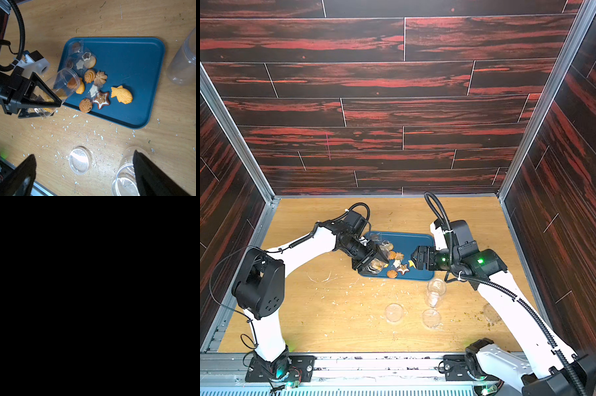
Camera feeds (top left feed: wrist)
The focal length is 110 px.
How far must I translate sideways so my jaws align with the blue tray at x=136, y=68? Reply in plain English. It's 138 millimetres to the right.
What's the z-distance of the blue tray at x=136, y=68 from the camera? Reply in plain English. 291 millimetres.
Up or down, in the image from the gripper's camera, to point the fingers at the blue tray at x=136, y=68? Reply in plain English. Head up to aim at the blue tray at x=136, y=68.
